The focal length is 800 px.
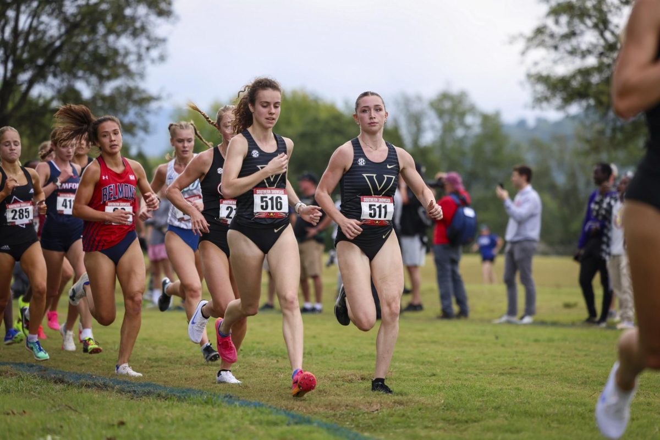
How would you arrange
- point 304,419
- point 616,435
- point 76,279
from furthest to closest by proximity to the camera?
1. point 76,279
2. point 304,419
3. point 616,435

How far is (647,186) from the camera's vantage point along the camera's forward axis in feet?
13.3

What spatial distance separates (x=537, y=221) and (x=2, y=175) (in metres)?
9.37

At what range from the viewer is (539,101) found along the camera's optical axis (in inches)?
1264

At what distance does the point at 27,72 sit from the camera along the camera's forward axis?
2495 cm

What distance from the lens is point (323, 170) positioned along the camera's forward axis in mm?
72750

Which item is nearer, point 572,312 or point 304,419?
point 304,419

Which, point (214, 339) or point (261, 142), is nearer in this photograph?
point (261, 142)

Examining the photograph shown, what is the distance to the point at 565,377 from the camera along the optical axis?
8.08m

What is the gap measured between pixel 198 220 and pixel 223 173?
1.07 meters

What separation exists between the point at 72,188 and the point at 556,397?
276 inches

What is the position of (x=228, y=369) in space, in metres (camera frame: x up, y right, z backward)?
(-1.43, -0.97, -7.64)

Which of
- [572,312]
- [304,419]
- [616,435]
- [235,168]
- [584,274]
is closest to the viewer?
[616,435]

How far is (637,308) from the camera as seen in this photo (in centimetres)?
416

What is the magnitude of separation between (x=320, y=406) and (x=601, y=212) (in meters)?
9.46

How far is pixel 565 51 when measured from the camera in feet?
102

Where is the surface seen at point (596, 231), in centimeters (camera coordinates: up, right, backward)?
(-20, 475, -1420)

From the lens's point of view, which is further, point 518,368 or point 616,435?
point 518,368

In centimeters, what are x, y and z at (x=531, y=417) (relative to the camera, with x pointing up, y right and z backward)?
(-145, 147, -585)

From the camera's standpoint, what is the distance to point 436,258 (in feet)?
51.1

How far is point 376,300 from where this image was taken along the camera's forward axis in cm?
1491

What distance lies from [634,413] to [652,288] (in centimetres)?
242

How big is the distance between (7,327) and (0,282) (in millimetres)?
2286
